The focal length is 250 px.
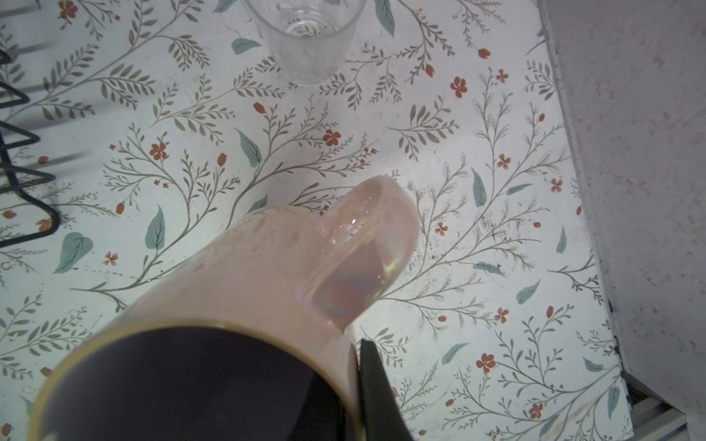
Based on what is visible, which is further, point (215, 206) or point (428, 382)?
point (428, 382)

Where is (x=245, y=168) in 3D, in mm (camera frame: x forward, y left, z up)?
(206, 88, 36)

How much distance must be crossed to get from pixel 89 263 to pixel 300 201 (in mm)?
168

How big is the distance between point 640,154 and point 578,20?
5.88 inches

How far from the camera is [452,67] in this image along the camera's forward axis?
228mm

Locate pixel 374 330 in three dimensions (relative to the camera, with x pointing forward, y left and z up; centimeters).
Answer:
(22.5, -2.1, -10.0)

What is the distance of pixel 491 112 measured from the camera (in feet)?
0.771

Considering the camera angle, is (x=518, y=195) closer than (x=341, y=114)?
No

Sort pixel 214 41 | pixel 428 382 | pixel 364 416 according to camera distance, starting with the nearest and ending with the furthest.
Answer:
pixel 364 416 → pixel 214 41 → pixel 428 382

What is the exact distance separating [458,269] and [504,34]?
0.215m

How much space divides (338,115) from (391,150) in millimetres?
55

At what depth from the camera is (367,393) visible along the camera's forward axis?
0.218 feet

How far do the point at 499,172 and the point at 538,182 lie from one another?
4.4 cm

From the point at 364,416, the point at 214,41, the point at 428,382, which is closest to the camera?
the point at 364,416

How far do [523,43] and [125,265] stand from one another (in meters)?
0.398

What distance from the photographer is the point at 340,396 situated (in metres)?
0.067

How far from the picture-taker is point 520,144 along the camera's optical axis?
24.0cm

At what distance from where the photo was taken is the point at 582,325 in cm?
25.5

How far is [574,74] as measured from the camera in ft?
0.935

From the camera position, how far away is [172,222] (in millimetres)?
199

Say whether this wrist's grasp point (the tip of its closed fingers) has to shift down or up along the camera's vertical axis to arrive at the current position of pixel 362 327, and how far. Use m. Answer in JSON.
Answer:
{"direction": "down", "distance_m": 0.046}

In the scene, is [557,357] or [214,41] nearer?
[214,41]

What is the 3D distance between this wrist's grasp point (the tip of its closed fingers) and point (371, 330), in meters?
0.141

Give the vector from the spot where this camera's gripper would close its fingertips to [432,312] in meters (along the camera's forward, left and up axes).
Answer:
(0.138, -0.079, -0.036)

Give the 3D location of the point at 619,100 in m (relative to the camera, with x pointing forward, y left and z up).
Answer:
(0.253, -0.277, 0.110)

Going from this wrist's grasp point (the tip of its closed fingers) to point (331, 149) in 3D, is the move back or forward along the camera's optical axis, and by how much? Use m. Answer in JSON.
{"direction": "forward", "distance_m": 0.121}

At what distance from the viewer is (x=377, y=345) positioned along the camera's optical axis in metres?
0.226
